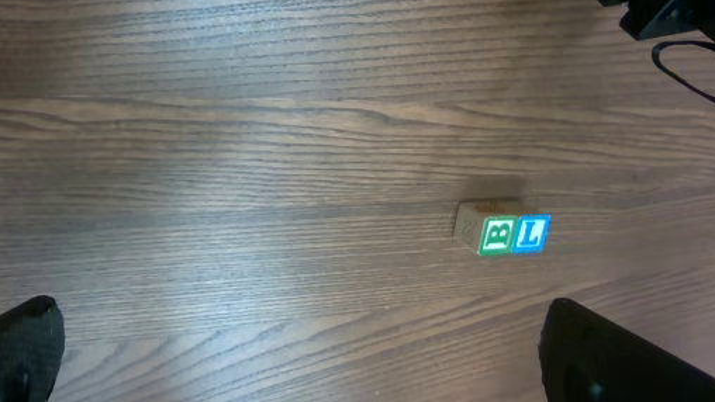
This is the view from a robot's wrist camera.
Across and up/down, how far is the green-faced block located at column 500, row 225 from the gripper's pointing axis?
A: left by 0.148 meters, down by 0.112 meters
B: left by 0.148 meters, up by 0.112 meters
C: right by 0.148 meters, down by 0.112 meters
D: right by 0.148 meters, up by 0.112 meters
C: right by 0.148 meters, down by 0.112 meters
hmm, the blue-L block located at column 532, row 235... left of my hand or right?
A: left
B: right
B: right
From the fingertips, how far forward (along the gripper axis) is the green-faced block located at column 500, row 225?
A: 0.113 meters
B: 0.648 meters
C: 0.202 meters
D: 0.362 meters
C: 0.202 meters
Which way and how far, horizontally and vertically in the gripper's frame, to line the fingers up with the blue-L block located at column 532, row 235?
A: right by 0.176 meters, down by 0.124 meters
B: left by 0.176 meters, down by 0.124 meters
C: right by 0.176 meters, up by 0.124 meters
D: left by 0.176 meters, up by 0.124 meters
A: right by 0.176 meters, down by 0.124 meters
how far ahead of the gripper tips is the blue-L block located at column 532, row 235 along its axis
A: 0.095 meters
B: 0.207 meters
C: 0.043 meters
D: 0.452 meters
B: 0.207 meters
